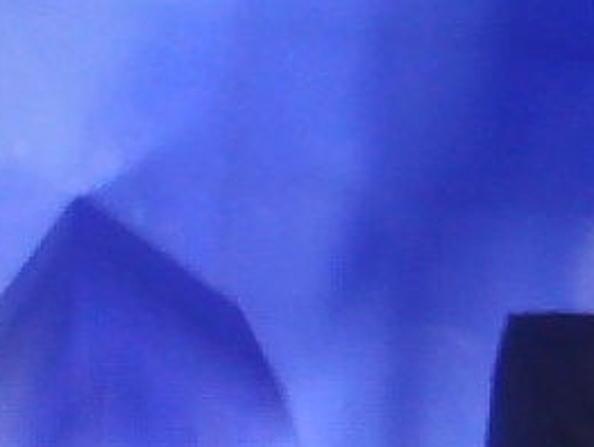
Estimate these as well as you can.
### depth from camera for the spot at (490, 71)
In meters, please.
Along the camera's viewing axis, the spot at (490, 71) is 0.25m out.

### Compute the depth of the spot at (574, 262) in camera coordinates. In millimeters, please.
The camera is separated from the spot at (574, 262) by 261mm.

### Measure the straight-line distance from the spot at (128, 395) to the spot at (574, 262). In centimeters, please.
The real-world distance between the spot at (128, 395) and the spot at (574, 262) is approximately 14cm.

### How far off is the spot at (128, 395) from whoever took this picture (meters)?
Seen from the camera, the spot at (128, 395) lies at a depth of 0.16m.

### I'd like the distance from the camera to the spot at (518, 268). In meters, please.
From the lens, the spot at (518, 268) is about 0.26m away.

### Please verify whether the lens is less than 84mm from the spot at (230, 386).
No.

